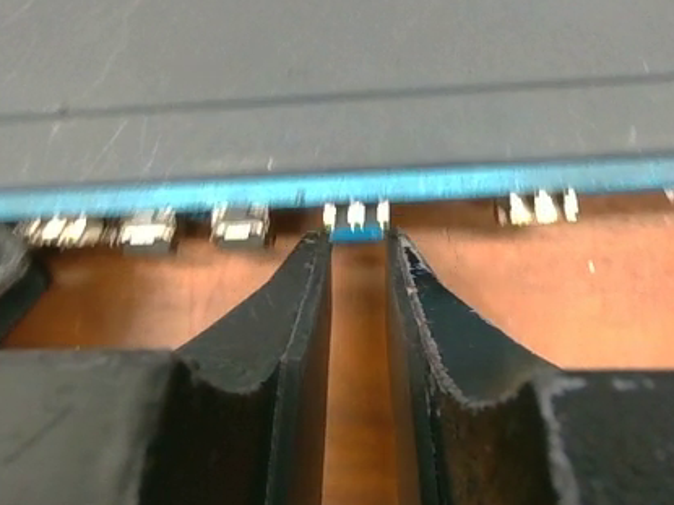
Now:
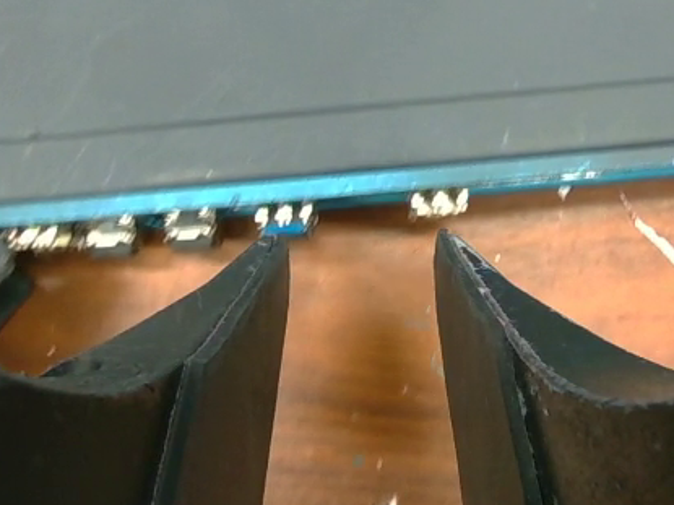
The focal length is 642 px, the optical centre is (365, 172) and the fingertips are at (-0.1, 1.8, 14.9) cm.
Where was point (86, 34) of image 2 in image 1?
out of view
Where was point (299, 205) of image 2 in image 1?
[375, 205]
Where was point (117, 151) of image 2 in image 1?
[161, 133]
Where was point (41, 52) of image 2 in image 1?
[72, 12]
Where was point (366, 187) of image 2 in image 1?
[458, 187]
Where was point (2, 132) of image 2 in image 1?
[25, 105]
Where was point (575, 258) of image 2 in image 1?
out of view
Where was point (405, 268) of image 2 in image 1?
[482, 276]
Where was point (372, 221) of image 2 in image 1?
[447, 221]
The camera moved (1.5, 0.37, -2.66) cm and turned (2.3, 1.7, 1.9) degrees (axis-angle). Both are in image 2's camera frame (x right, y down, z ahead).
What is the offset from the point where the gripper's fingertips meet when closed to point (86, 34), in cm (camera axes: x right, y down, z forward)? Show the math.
Match in image 1: out of view, so can't triangulate
Depth by eye ~ 16.4 cm
Right of the camera = (x - centre x) * depth / focal length = (86 - 365) * 16.4 / 642 = -7.1 cm
Down from the camera = (y - centre y) * depth / focal length = (34 - 172) * 16.4 / 642 = -3.5 cm
From the fingertips = (right, down, depth) - fingertips = (-7.1, -3.5, 16.4) - (-0.1, 1.8, 14.9) = (-7.0, -5.3, 1.5) cm
Between the fingers? no
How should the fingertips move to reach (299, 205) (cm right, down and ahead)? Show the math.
Match in image 1: (375, 205)
Lens distortion: small
With the camera's turn undone = (375, 205) rotated by (-2.3, -1.7, -1.9) degrees = (357, 231)
Shift in x = 357 - 299 = 58 px
Pixels from centre = 357 - 365 = -8 px
Depth = (focal length * move right - pixels from centre * move ahead) / shift = (642 * 1.5 - (-8) * (-2.66)) / 58 = (963 - 21.28) / 58 = 941.72 / 58 = 16.2 cm
Right of the camera = (x - centre x) * depth / focal length = (299 - 365) * 16.2 / 642 = -1.7 cm
Down from the camera = (y - centre y) * depth / focal length = (205 - 172) * 16.2 / 642 = 0.8 cm
From the fingertips = (right, down, depth) - fingertips = (-1.7, 0.8, 16.2) - (-0.1, 1.8, 14.9) = (-1.6, -1.0, 1.3) cm
Between the fingers? no
